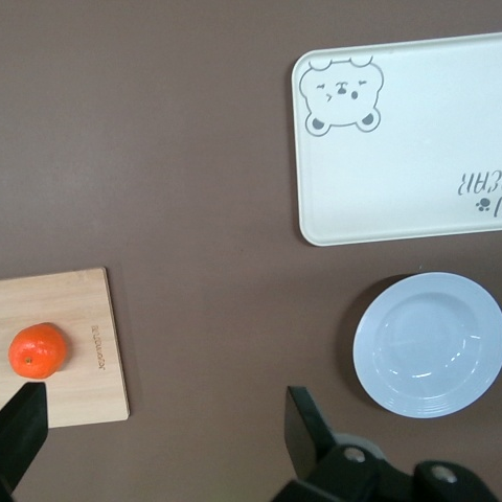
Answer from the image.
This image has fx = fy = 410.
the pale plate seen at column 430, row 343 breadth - 8.7 inches.
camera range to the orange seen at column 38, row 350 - 21.6 inches.
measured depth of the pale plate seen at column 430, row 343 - 23.8 inches.
